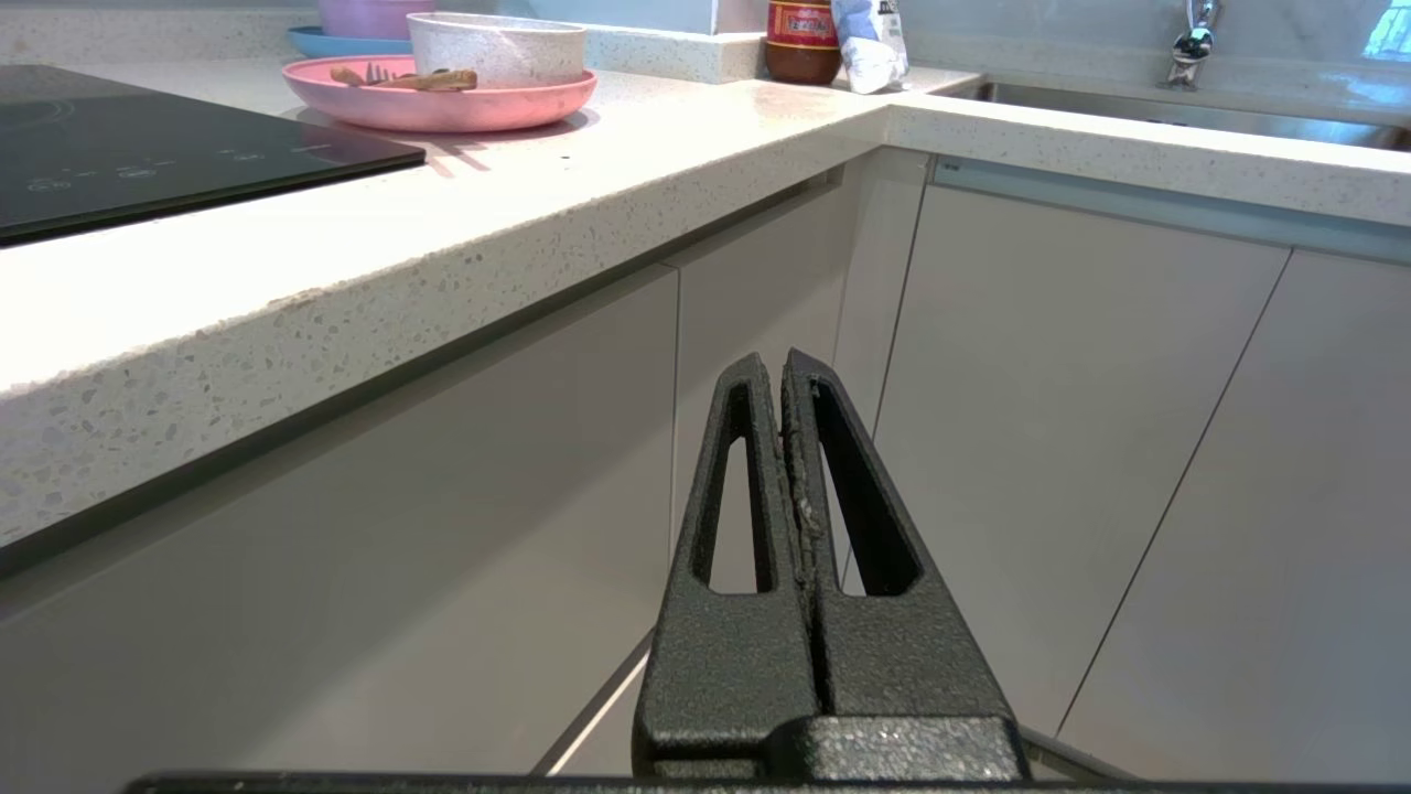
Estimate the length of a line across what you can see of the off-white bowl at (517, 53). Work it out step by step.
Real span ≈ 10.5 cm
Edges: (411, 46), (583, 58)
Span in the image = √((583 − 411)² + (58 − 46)²) = 172 px
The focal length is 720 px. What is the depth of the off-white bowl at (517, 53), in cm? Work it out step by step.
Depth = focal length × real span / span in the image = 720 × 10.5 / 172 = 44.0 cm
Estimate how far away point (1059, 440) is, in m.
0.766
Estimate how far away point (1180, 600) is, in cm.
78.0
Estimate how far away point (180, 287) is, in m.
0.234
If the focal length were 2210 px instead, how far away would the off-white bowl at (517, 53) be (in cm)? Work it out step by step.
Depth = focal length × real span / span in the image = 2210 × 10.5 / 172 = 134.9 cm
